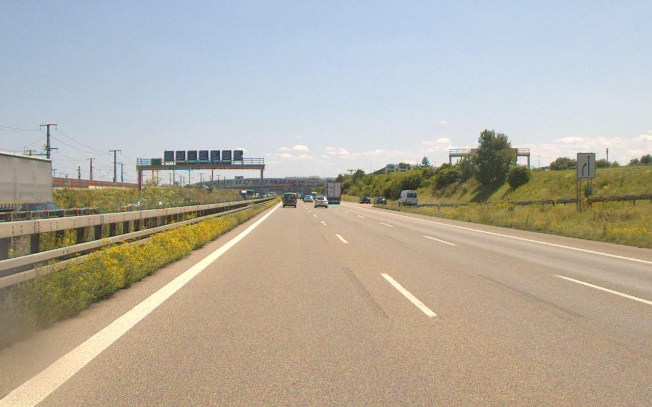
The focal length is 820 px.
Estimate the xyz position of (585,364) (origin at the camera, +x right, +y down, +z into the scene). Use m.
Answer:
(2.40, 1.42, 7.68)

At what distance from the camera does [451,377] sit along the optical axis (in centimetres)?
709

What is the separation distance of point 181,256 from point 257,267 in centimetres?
311

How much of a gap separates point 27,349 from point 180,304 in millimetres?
3631

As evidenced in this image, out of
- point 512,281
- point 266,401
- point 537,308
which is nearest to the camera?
point 266,401

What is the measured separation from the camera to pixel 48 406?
5.87 meters

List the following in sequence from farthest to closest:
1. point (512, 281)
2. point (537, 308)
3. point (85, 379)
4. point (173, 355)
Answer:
point (512, 281) > point (537, 308) > point (173, 355) > point (85, 379)

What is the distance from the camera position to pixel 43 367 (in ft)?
23.7

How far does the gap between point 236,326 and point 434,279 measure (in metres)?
6.52

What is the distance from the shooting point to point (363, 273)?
16.6 meters

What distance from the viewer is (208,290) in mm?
13368

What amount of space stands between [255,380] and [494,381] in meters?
1.99

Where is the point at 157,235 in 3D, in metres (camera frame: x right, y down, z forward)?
(-3.85, 0.70, 18.72)

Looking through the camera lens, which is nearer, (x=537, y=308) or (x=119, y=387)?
(x=119, y=387)

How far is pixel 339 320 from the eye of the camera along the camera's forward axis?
10162 millimetres

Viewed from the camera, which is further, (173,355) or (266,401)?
(173,355)

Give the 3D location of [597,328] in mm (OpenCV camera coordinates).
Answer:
(3229, 1421, 9886)

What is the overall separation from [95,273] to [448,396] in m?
6.76

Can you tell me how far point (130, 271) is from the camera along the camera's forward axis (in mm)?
13681

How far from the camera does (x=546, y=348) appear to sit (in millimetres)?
8511

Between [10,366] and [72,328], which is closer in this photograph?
[10,366]

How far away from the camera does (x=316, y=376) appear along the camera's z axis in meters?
7.08

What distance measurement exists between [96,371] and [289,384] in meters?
1.72
